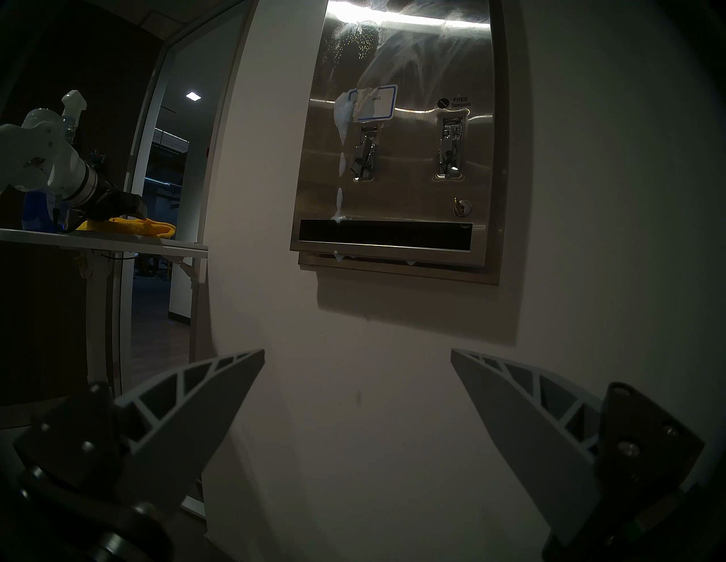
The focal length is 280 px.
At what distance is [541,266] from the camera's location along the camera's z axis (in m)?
0.345

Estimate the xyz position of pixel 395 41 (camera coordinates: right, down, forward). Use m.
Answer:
(0.059, -0.376, 0.385)

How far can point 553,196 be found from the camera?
34.0 cm

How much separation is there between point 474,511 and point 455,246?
0.391m

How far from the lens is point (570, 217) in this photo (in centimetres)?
33.0

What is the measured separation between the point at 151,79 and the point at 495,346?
2.313 metres

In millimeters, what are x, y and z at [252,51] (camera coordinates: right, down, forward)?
(-269, -577, 608)

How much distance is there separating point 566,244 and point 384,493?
468 mm

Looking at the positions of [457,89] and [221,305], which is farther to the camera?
[221,305]

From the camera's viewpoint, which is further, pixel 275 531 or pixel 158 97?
pixel 158 97

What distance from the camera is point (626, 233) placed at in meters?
0.297

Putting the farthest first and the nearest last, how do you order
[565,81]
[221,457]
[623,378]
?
[221,457]
[565,81]
[623,378]

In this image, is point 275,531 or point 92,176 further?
point 275,531

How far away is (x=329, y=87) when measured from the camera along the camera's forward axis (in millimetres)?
437

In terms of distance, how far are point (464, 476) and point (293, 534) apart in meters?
0.405

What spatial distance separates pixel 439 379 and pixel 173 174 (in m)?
4.834

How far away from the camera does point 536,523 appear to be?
1.006ft

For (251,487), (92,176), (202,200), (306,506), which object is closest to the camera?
(92,176)

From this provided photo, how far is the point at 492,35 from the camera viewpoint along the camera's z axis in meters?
0.326

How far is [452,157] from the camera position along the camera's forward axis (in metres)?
0.351

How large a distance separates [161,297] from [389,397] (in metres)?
4.942

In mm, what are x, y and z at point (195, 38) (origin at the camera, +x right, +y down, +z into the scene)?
(-1042, -1546, 1415)

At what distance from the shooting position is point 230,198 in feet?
1.986
